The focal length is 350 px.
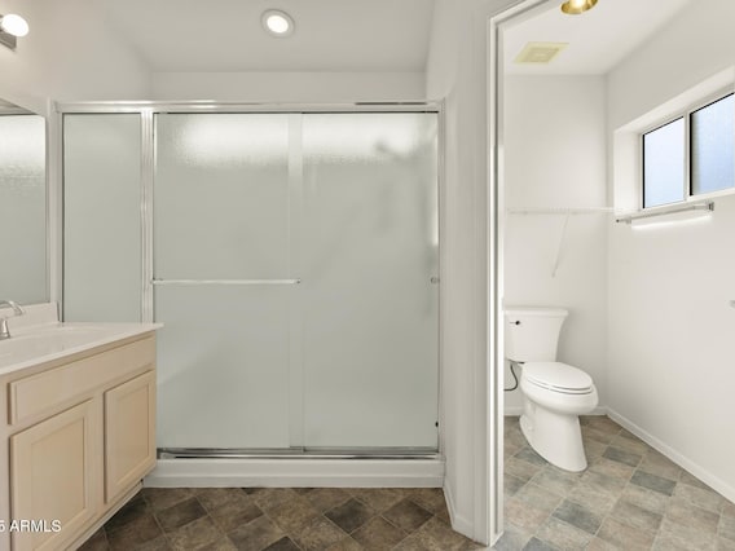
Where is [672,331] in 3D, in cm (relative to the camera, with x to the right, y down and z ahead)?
(181, 33, 197)

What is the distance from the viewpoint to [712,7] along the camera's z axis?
5.44 ft

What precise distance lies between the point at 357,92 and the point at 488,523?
261cm

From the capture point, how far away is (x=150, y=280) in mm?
1919

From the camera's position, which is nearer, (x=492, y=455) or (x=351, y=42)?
(x=492, y=455)

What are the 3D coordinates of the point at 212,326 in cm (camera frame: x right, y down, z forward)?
(-84, 28, 193)

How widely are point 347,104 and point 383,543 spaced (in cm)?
207

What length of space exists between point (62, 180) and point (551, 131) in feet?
10.1

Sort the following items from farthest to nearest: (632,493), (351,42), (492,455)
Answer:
(351,42) → (632,493) → (492,455)

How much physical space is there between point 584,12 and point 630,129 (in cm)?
95

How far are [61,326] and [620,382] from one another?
3.40 metres

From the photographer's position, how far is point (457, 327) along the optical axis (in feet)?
5.01

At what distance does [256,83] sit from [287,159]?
3.39ft

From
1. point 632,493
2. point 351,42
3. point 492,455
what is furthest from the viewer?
point 351,42

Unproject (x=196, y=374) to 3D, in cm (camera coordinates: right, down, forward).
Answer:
(-93, 54, 193)

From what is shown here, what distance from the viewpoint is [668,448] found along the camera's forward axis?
196 centimetres

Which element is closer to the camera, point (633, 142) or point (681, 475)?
point (681, 475)

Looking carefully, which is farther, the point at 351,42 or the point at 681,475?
the point at 351,42

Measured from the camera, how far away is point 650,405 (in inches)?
83.0

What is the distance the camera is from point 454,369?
1610mm

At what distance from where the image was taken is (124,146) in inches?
75.2

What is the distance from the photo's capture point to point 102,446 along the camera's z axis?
1.49 m

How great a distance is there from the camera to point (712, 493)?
1.65 metres
